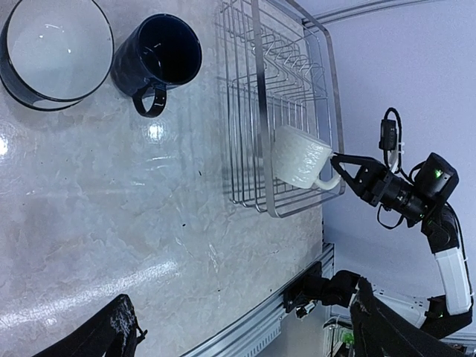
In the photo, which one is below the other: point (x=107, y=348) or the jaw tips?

point (x=107, y=348)

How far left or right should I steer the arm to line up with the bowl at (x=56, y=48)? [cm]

21.5 cm left

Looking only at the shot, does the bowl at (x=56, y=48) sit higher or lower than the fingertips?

higher

